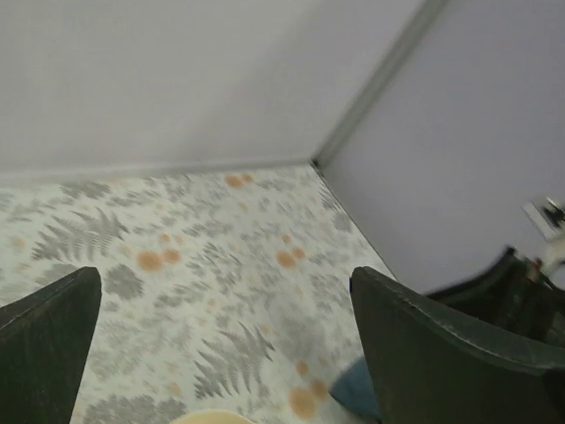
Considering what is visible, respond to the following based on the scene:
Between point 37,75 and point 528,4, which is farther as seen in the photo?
point 528,4

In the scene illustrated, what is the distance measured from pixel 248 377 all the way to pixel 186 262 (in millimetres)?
208

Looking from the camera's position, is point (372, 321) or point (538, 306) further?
point (538, 306)

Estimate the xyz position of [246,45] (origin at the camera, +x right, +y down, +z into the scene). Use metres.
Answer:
(-0.062, -0.277, 0.717)

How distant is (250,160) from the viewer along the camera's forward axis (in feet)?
3.19

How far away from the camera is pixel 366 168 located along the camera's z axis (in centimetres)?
105.0

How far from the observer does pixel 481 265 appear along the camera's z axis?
89.0 centimetres

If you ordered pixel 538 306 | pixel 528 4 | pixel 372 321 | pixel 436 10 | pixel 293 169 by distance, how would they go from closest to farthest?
pixel 372 321 → pixel 538 306 → pixel 528 4 → pixel 436 10 → pixel 293 169

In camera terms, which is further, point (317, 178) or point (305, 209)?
point (317, 178)

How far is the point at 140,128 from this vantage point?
2.376 ft

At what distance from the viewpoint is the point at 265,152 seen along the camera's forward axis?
994 mm

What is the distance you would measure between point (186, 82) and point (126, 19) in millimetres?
157

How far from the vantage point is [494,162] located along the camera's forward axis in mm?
849

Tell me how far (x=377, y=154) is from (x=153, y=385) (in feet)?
2.34

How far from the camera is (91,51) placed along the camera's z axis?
56.8cm

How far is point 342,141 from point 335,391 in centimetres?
61.4

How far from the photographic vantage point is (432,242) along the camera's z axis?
95.4 centimetres

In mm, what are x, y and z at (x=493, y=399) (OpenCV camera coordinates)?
(34, 30, 73)

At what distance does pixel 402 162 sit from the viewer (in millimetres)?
983

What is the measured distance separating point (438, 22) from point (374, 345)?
909 millimetres

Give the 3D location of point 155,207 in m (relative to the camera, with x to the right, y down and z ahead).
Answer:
(-0.227, -0.008, 0.747)

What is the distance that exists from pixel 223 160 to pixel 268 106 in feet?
0.49

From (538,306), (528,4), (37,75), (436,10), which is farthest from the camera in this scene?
(436,10)
